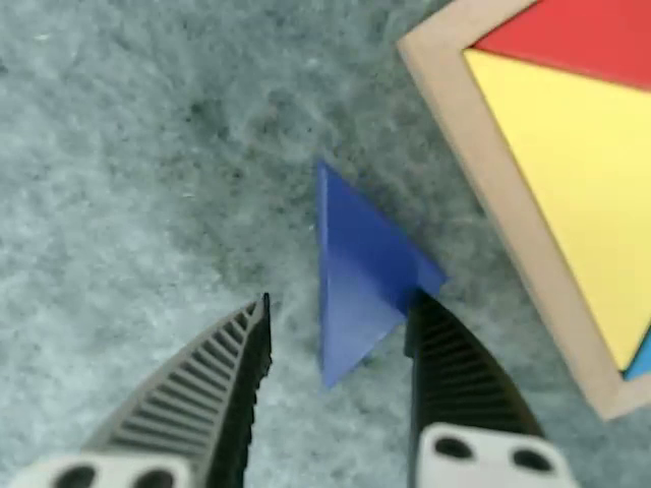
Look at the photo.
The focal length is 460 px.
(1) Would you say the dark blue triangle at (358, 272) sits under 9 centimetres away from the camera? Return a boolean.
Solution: false
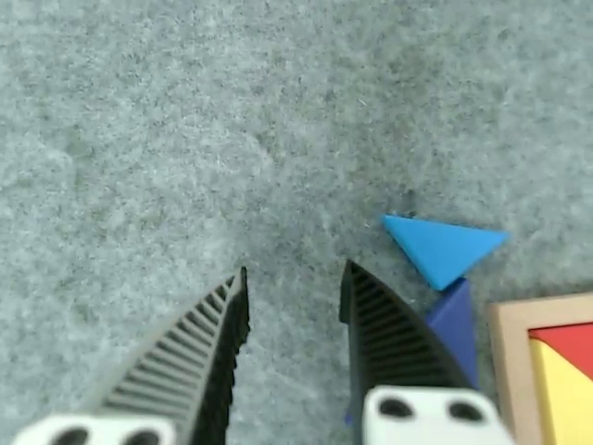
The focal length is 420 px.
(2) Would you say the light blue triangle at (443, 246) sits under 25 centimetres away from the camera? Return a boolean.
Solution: true
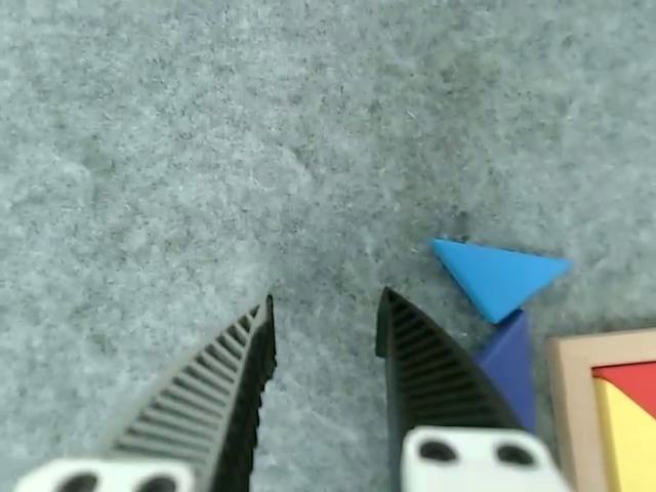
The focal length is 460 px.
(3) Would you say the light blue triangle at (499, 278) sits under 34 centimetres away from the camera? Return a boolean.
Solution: true
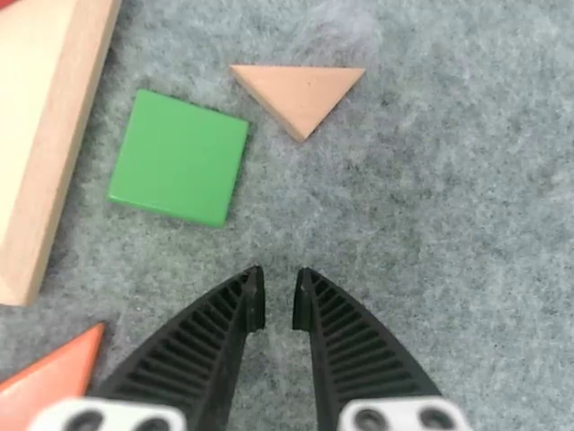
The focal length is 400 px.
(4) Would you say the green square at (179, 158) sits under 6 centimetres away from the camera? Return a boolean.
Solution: false
